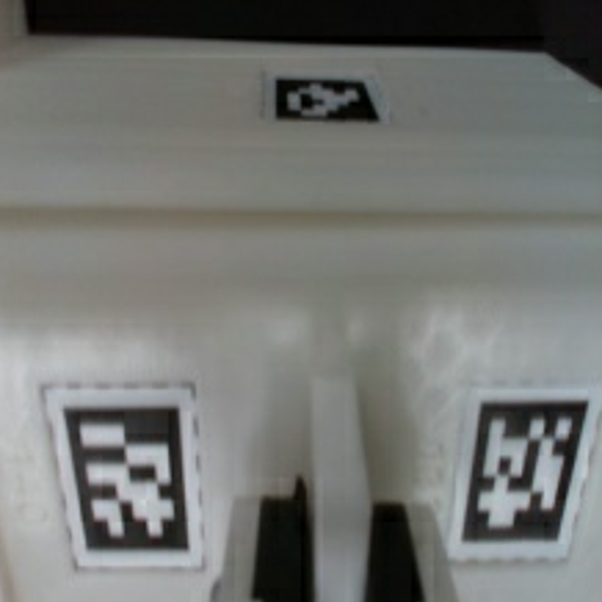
What's the camera depth reading for the spot at pixel column 56, row 523? In centimetres, please. Digits only. Answer: 8.4
For this image, determine the depth of the spot at pixel column 418, row 396. In centimetres, please. Digits only. Answer: 7.8
depth of the spot at pixel column 222, row 479
In centimetres, please. Digits only. Answer: 8.2
